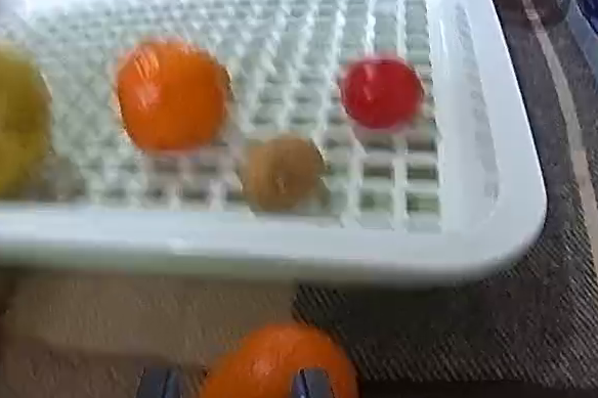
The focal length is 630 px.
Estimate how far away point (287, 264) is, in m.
0.160
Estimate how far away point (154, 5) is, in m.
0.359
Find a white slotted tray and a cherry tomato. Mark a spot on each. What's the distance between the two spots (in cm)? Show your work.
White slotted tray: at (439, 199), depth ≈ 20.2 cm
Cherry tomato: at (383, 92), depth ≈ 21.9 cm
Offset in the image plane ≈ 4.2 cm
Depth offset = 21.9 - 20.2 = 1.7 cm
Distance = sqrt(offset in the image plane^2 + depth offset^2) = sqrt(4.2^2 + 1.7^2) = 4.5 cm
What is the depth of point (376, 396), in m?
0.164
